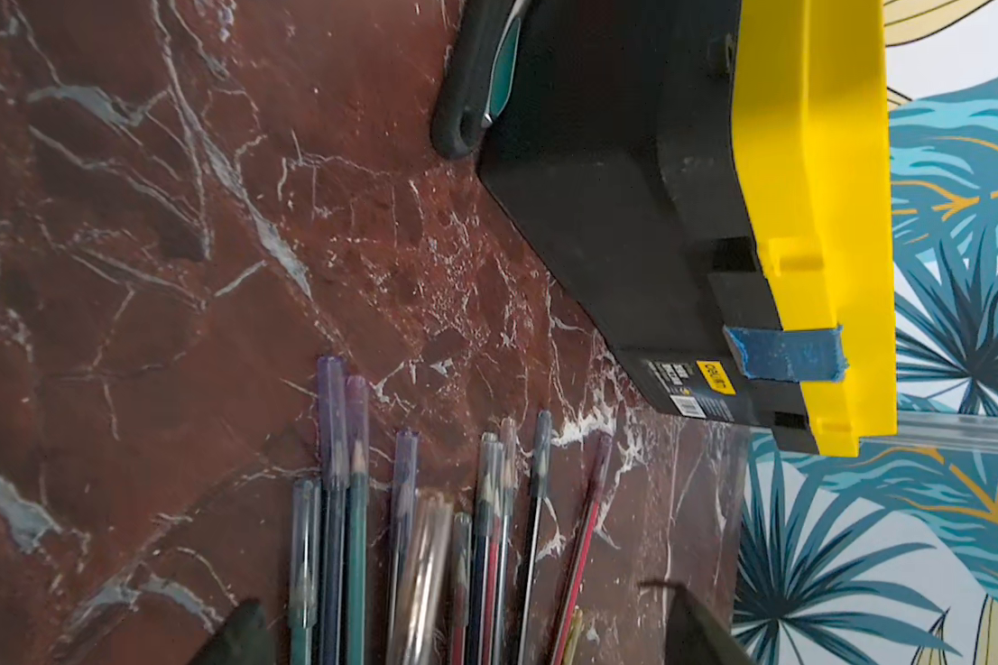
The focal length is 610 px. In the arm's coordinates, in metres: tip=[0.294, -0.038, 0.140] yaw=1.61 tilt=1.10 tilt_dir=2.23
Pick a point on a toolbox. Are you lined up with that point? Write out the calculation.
Toolbox: at (688, 139)
Spot straight below the gripper: (72, 499)
Gap right in the image: about 0.160 m
Gap up in the image: about 0.110 m
Image right, in the arm's axes = (cos(yaw), sin(yaw)) = (cos(1.61), sin(1.61)) = (-0.039, 0.999)
Image up, in the arm's axes = (-sin(yaw), cos(yaw)) = (-0.999, -0.039)
Move = gap right * image right + gap up * image up = 0.160 * (-0.039, 0.999) + 0.110 * (-0.999, -0.039) = (-0.116, 0.156) m
Goal = tip + move = (0.294, -0.038) + (-0.116, 0.156) = (0.178, 0.118) m
Length of the move = sqrt((-0.116)^2 + 0.156^2) = 0.194 m
Lined up (within 0.02 m)? 0.194 >= 0.02, so no
